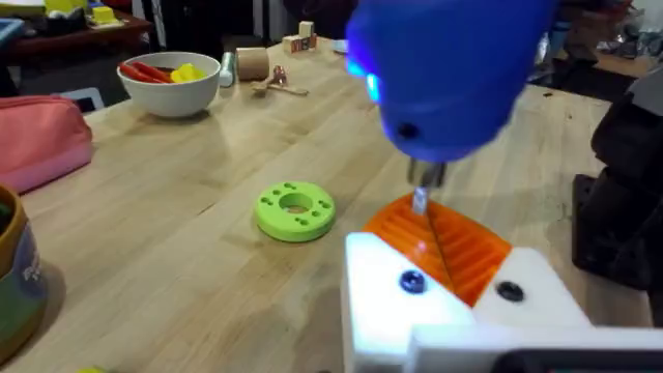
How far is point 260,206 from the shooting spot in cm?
41.3

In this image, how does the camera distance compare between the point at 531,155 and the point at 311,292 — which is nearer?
the point at 311,292

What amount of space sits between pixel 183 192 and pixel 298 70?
0.470 metres

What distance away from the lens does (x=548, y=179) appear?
53.9cm

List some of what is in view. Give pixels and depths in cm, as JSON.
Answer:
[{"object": "empty holder", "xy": [271, 214], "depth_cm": 40.3}, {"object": "white bowl", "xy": [174, 88], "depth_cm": 54.2}]

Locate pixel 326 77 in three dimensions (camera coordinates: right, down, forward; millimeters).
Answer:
(-4, -243, 811)

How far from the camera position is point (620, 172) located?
1.291 feet

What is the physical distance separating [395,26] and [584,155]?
655mm

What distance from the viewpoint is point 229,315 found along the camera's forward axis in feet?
1.068

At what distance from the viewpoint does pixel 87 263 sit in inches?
14.17

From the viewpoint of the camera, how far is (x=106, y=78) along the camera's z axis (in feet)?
9.425

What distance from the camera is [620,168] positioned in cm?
38.5

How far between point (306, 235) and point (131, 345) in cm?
18.1

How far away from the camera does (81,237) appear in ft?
1.269

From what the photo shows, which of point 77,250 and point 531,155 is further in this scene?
point 531,155

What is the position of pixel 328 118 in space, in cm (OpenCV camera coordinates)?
(0.0, -12.4, 65.0)

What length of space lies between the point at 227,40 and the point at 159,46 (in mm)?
582

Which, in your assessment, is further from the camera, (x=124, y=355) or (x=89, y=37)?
(x=89, y=37)
